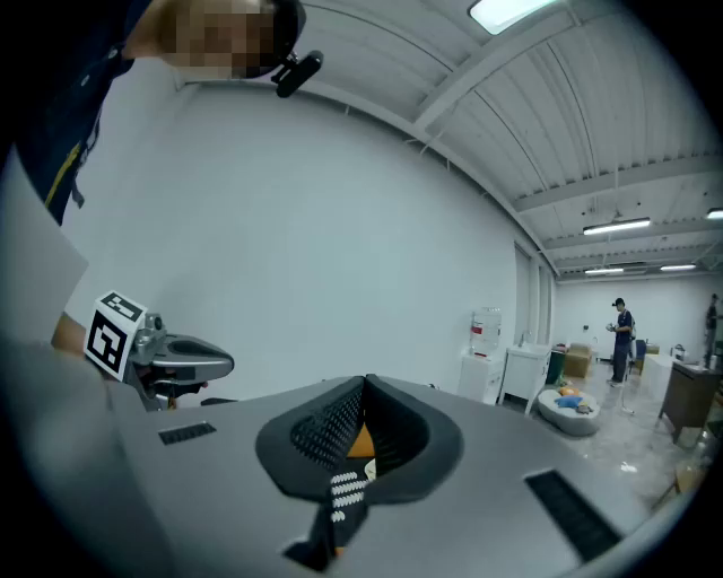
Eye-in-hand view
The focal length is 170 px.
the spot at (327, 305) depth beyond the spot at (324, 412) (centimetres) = 87.2
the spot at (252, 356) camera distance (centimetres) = 76.4
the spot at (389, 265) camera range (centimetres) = 111.5
